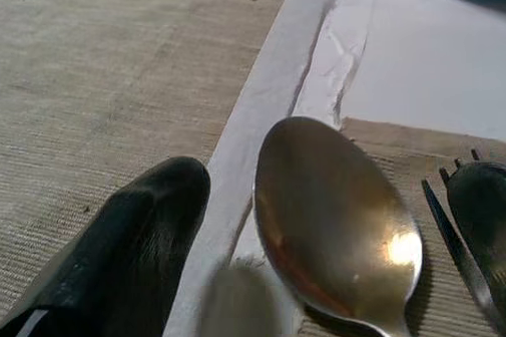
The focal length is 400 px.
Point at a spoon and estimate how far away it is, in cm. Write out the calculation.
Location: (333, 226)
Opposite edges: (297, 298), (407, 208)
Apparent span = sqrt((407 - 297)**2 + (298 - 208)**2) = 142 px
Physical span ~ 3.8 cm
Distance from the camera = focal length * physical span / apparent span = 400 * 3.8 / 142 = 10.7 cm
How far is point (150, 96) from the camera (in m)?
0.155
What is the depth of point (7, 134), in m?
0.141
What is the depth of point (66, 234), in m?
0.113
